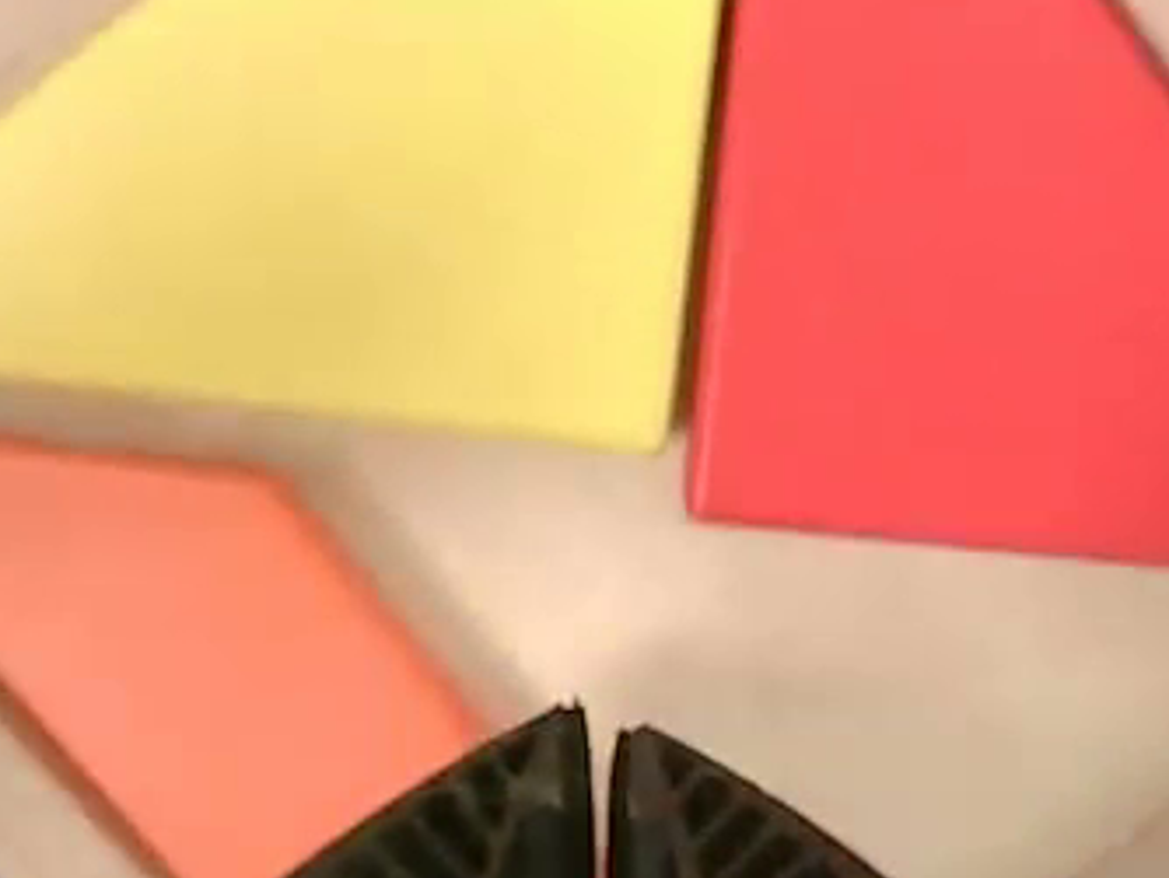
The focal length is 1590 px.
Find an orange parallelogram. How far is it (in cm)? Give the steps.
Position in the image: (145, 617)
Opposite edges: (12, 696), (263, 477)
Size in the image = sqrt((263 - 12)^2 + (696 - 477)^2) = 333 px
Real size ≈ 2.6 cm
Depth = focal length * real size / size in the image = 1590 * 2.6 / 333 = 12.4 cm
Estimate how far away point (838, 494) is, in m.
0.124
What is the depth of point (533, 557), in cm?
13.1
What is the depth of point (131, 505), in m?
0.124
